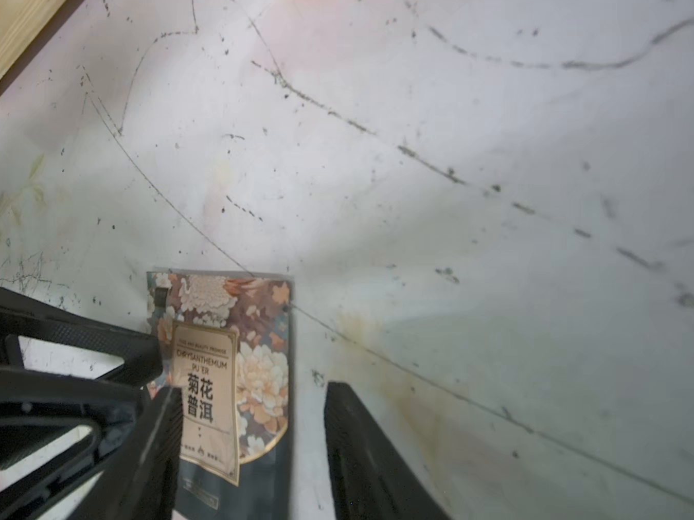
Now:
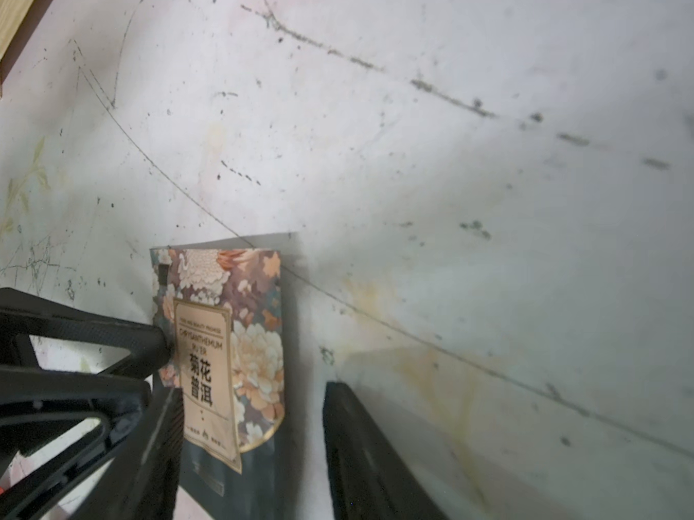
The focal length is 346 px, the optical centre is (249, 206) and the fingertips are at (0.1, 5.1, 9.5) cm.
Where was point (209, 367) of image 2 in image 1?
[211, 385]
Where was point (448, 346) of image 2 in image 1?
[423, 373]
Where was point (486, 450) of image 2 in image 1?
[453, 463]
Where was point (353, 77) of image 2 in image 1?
[349, 137]
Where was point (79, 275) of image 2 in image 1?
[73, 293]
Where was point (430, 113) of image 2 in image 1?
[413, 175]
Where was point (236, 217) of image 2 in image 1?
[238, 248]
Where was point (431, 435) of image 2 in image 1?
[408, 450]
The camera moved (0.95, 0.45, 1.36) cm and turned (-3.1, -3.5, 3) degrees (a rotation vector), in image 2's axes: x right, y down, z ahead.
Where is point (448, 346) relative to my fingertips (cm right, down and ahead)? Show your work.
In image 1: (423, 373)
Lens distortion: small
With the camera's turn undone = (423, 373) rotated by (3.1, 3.5, -3) degrees = (454, 346)
Disparity in x = 454 − 448 = 6 px, too small to triangulate
Depth by eye ≈ 8.1 cm
Right of the camera ≈ 4.7 cm
Down from the camera ≈ 3.1 cm
Offset = (right, down, depth) − fingertips = (4.7, 3.1, 8.1) − (0.1, 5.1, 9.5) = (4.6, -2.0, -1.4) cm
Would closing now pinch that exact spot? no
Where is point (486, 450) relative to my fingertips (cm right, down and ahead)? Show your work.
In image 1: (453, 463)
Lens distortion: small, but non-square pixels can throw off triangulation
Depth by eye ≈ 7.6 cm
Right of the camera ≈ 5.2 cm
Down from the camera ≈ 5.0 cm
Offset = (right, down, depth) − fingertips = (5.2, 5.0, 7.6) − (0.1, 5.1, 9.5) = (5.1, -0.1, -1.9) cm
Would closing now pinch that exact spot? no
